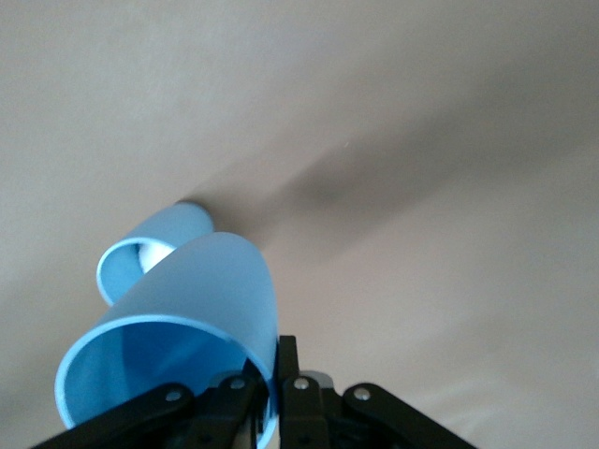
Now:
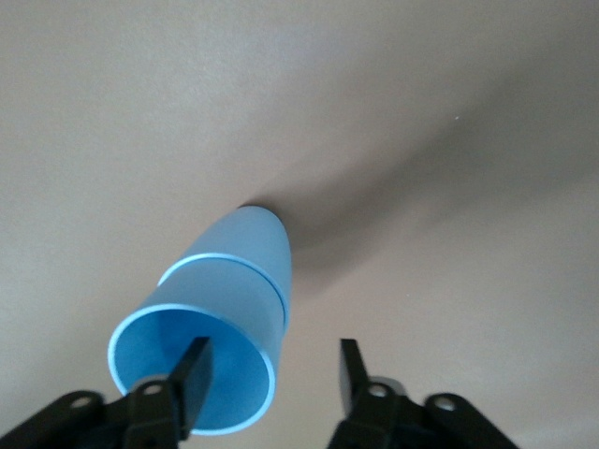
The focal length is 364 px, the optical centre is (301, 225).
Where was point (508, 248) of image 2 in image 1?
[390, 245]
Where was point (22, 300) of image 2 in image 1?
out of view
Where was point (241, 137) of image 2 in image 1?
[177, 146]
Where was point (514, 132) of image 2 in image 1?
[390, 156]
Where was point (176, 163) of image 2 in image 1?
[123, 164]
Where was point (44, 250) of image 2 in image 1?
[3, 231]
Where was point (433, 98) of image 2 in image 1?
[329, 127]
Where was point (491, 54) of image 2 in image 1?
[371, 97]
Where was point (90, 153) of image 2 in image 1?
[48, 151]
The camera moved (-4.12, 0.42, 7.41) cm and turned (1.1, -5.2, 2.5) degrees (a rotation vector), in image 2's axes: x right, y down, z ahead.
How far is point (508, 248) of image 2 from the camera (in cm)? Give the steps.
Same point in image 1: (390, 245)
Lens distortion: small
With the camera's turn undone = (390, 245) rotated by (-1.1, 5.2, -2.5) degrees = (427, 248)
Parallax in x = 427 - 508 = -81 px
Pixels from centre = 427 - 301 = 126 px
Depth = (focal length × move right - pixels from centre × move ahead) / parallax = (364 × (-4.12) - 126 × 7.41) / (-81) = (-1499.68 - 933.66) / (-81) = -2433.34 / (-81) = 30.0 cm
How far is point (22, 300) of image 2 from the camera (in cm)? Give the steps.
Same point in image 1: out of view, so can't triangulate
Estimated depth ≈ 35.1 cm
